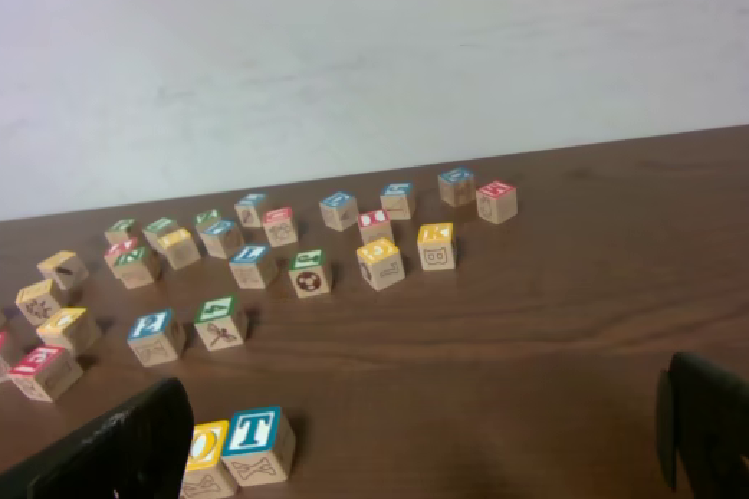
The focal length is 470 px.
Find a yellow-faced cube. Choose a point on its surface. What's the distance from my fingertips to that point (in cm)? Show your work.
Where the fingertips would meet: at (413, 409), depth ≈ 9.5 cm
Yellow-faced cube: at (436, 233), depth ≈ 41.4 cm
Ahead = object depth − fingertip depth = 41.4 − 9.5 = 31.9 cm
Right of the fingertips ≈ 2.0 cm
Down from the fingertips ≈ -3.9 cm
Straight-line distance = √(ahead² + right² + down²) = √(31.9² + 2.0² + (-3.9)²) = 32.2 cm
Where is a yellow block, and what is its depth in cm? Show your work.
Pixel: (381, 248)
Opposite edges: (361, 258), (392, 243)
Span in pixels = √((392 − 361)² + (258 − 243)²) = 34 px
Physical span ≈ 3.0 cm
Distance = focal length × physical span ÷ span in pixels = 470 × 3.0 ÷ 34 = 41.5 cm
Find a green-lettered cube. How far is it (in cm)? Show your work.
Pixel: (222, 321)
Opposite edges: (215, 300), (227, 347)
Span in pixels = √((227 − 215)² + (347 − 300)²) = 49 px
Physical span ≈ 4.0 cm
Distance = focal length × physical span ÷ span in pixels = 470 × 4.0 ÷ 49 = 38.4 cm
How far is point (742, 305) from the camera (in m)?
0.323
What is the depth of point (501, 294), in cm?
37.8
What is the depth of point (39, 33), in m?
0.573
